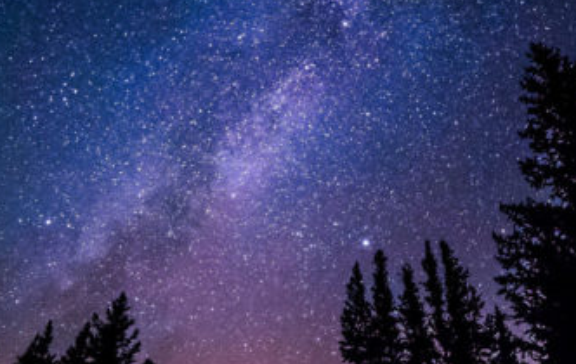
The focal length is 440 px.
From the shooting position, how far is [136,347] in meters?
17.6

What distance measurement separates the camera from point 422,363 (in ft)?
75.2

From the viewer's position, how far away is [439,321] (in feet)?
83.5

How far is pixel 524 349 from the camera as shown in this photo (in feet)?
24.7

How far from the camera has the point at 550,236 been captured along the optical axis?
8.41 m

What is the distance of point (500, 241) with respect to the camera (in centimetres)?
850

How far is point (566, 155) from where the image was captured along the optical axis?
8.85 metres

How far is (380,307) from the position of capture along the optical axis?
2435 centimetres

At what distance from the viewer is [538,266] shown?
8112 millimetres
